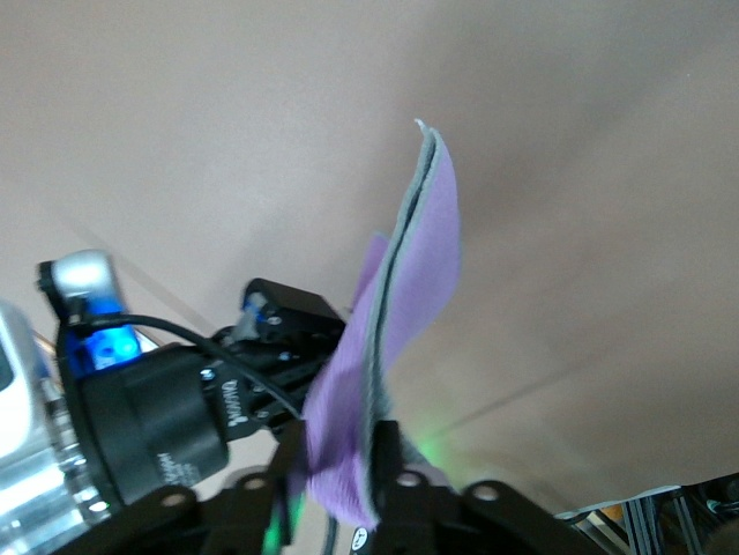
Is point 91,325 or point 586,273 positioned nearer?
point 91,325

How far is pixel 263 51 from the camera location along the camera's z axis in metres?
0.47

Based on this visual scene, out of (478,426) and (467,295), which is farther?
(478,426)

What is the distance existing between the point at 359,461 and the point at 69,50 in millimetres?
622

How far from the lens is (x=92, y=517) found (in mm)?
200

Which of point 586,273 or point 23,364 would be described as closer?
point 23,364

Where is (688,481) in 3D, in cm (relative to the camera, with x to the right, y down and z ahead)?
(47.2, 30.1, 66.0)

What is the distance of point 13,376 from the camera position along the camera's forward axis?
19.6cm

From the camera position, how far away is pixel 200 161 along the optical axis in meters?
0.57

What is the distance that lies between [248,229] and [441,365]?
1.102 feet

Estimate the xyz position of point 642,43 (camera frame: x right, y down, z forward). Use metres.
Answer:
(0.240, -0.209, 0.392)

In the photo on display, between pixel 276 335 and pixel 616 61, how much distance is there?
0.39 m

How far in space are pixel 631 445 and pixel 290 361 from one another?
24.41 inches

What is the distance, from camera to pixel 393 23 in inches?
17.00

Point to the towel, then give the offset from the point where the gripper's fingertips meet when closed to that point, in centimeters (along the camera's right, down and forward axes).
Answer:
(416, 265), offset (2.7, -6.5, 0.4)

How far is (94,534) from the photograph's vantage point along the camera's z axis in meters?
0.10

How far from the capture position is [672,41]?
0.39m

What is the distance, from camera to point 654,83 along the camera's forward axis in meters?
0.41
